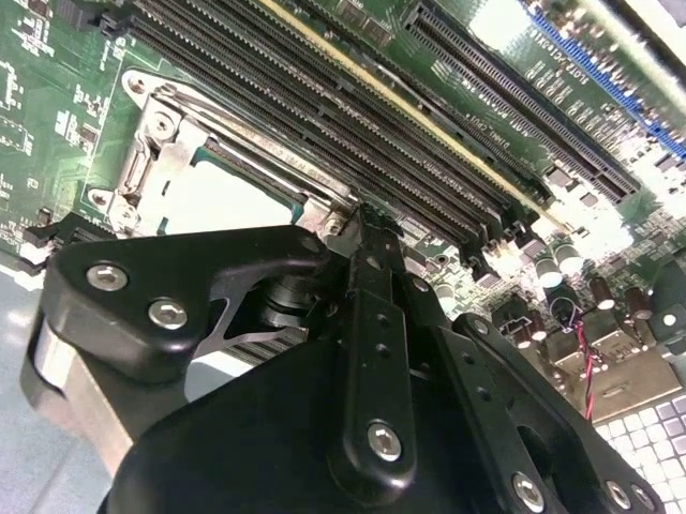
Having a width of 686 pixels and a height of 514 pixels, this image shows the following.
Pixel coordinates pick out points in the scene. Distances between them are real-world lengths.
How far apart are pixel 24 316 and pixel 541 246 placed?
215 millimetres

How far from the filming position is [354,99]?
0.422 ft

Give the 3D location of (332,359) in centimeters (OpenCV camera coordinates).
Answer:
(-0.2, 2.0, 8.3)

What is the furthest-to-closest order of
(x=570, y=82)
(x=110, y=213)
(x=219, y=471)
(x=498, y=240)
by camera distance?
(x=110, y=213) > (x=498, y=240) > (x=570, y=82) > (x=219, y=471)

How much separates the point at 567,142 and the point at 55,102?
0.17m

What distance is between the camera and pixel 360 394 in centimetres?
6.8

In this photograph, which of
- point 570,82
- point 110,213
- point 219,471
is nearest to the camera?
point 219,471

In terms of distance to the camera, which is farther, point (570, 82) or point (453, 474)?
point (570, 82)

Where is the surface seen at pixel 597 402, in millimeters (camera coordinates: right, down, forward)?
(106, 61, 173)

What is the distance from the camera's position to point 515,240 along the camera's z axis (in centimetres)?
14.1

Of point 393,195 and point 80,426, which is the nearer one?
point 80,426

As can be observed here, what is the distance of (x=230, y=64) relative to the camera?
12.7cm

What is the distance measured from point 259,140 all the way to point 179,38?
0.04m

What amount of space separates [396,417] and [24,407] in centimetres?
17.3

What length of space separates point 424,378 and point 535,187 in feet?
0.25

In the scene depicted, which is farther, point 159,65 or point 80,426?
point 159,65

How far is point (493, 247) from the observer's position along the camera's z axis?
14.6cm

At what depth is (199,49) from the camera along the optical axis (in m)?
0.12

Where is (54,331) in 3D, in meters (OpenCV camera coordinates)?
(-0.046, 0.012, 0.067)

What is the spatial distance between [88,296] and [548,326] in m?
0.18

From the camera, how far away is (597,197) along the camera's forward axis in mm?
144

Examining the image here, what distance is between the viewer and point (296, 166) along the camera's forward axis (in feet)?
0.49

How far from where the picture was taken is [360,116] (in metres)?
0.13
